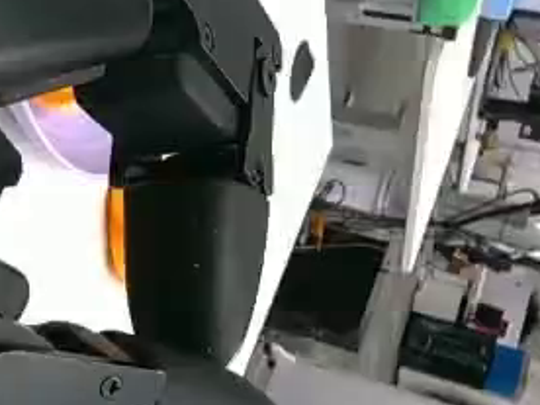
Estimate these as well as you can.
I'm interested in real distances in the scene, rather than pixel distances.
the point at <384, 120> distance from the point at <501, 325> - 3.69m
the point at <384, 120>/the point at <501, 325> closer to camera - the point at <384, 120>
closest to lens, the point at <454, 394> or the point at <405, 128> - the point at <405, 128>
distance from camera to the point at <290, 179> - 0.84m
